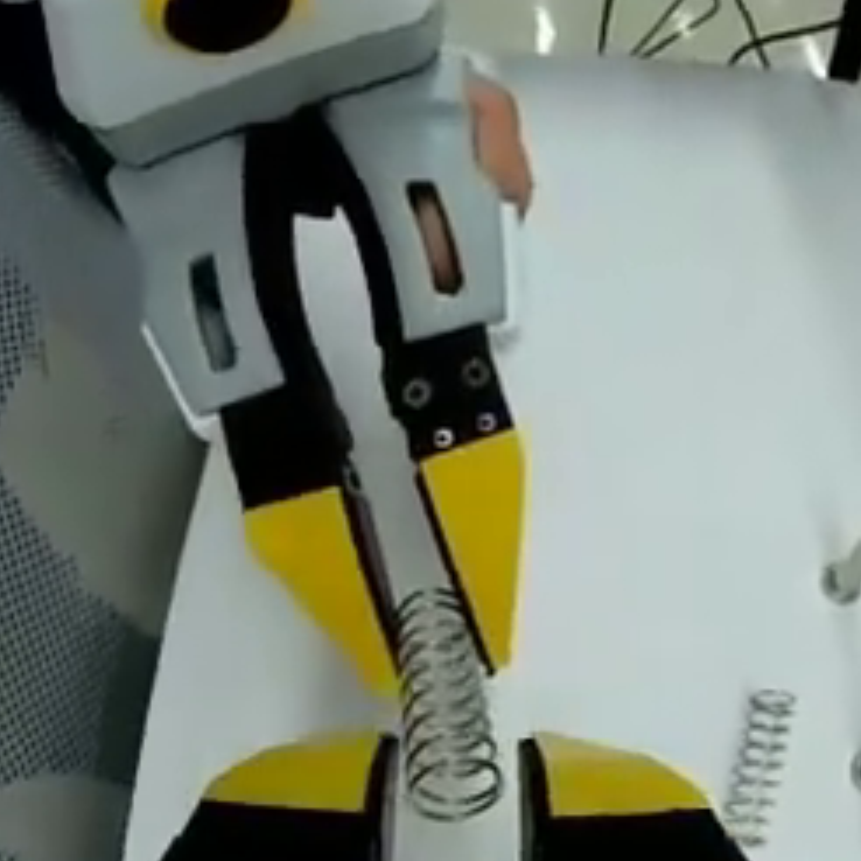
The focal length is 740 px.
The breadth of the small silver coil spring at pixel (456, 778) is about 16 mm.
